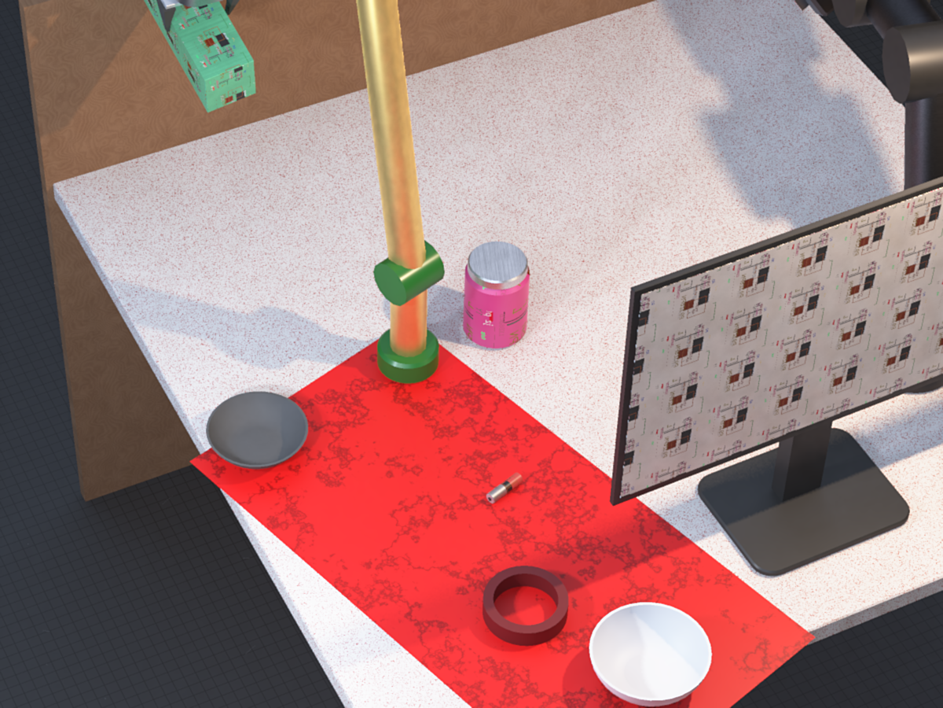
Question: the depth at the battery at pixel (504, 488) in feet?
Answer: ~10.3 feet.

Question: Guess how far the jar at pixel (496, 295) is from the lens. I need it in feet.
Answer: ~10.6 feet.

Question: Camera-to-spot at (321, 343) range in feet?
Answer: ~10.9 feet.

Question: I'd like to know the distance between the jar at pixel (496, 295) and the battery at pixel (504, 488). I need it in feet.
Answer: ~0.8 feet.

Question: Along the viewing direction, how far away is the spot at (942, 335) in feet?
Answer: ~9.9 feet.

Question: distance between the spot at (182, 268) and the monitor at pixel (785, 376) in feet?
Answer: ~2.9 feet.

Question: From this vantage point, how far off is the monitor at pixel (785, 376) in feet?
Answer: ~9.6 feet.

